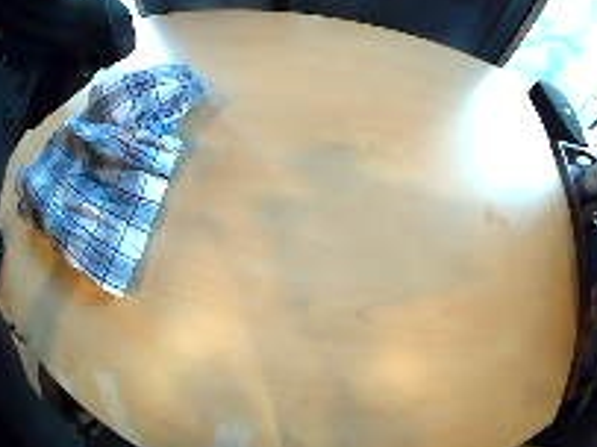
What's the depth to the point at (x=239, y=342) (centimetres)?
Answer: 19.7 cm, roughly.
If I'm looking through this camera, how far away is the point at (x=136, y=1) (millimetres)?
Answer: That's 513 mm.
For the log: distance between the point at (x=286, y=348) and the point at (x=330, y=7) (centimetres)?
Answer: About 88.3 cm.
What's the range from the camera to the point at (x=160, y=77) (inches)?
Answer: Somewhere near 9.0 in.
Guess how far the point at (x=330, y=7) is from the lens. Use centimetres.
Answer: Around 51.9 cm.
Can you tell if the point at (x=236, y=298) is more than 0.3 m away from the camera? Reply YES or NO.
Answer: NO
